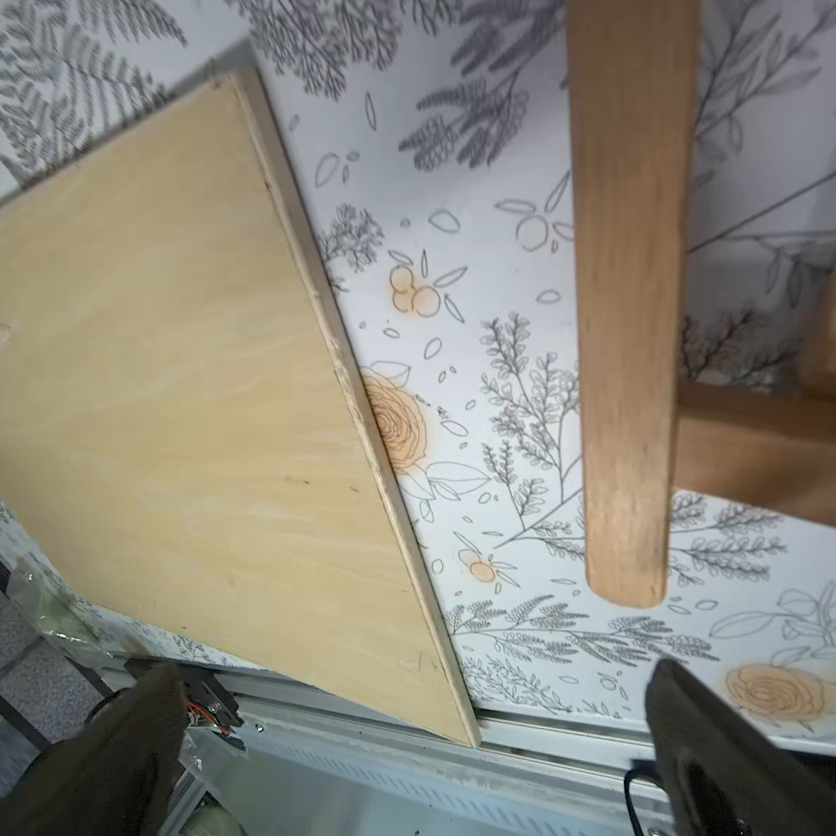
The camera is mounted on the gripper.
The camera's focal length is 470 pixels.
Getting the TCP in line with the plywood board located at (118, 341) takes 13.9 centimeters to the left and 2.1 centimeters up.
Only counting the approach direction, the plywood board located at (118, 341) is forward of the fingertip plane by 14.8 centimeters.
